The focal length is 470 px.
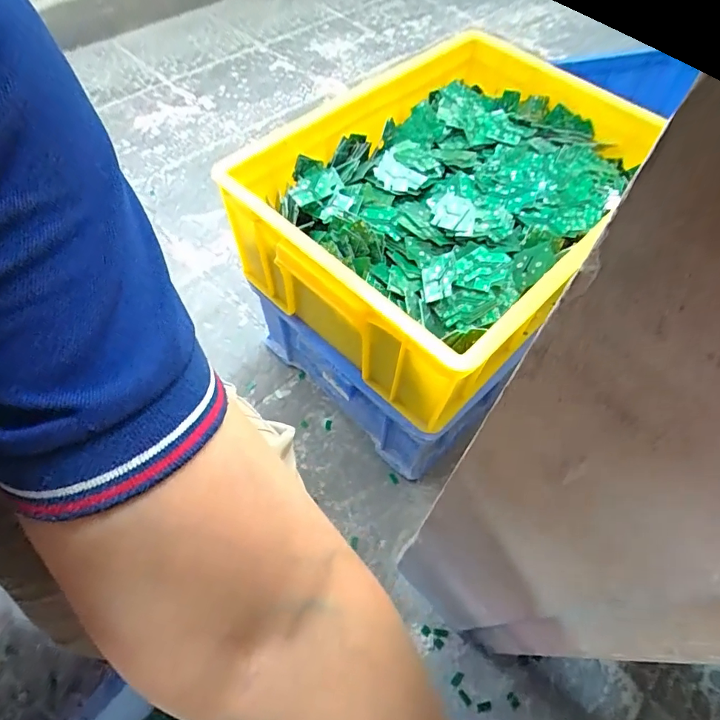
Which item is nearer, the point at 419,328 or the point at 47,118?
the point at 47,118

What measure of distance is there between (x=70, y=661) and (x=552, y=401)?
0.639 m

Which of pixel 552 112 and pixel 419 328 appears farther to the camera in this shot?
pixel 552 112

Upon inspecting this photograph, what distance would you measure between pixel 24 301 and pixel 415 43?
1.587 m

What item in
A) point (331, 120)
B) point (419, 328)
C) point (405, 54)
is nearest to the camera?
point (419, 328)

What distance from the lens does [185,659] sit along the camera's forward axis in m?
0.158

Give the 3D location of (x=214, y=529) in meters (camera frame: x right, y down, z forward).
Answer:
(-0.048, 0.056, 0.154)

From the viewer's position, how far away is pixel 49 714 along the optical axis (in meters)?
0.513

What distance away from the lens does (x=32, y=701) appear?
0.518 m

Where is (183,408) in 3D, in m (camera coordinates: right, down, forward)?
(-0.059, 0.016, 0.154)

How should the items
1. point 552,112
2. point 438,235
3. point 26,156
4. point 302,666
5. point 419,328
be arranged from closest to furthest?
point 26,156 < point 302,666 < point 419,328 < point 438,235 < point 552,112

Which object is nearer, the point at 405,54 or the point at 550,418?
the point at 550,418

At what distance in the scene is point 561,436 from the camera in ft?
0.584

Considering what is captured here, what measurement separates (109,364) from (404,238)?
393 mm

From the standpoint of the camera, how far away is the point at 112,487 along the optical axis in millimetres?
140

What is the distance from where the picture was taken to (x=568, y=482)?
0.623 feet

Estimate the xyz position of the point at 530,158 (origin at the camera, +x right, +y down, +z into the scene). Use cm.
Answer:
(21.0, -24.9, 57.4)

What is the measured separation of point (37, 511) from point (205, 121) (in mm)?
1213

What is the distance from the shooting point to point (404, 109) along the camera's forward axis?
2.047ft

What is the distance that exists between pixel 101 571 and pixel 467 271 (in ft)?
1.333

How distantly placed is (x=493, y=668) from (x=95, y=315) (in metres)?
0.597

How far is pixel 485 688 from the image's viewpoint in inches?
21.14

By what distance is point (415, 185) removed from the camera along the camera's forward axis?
554mm
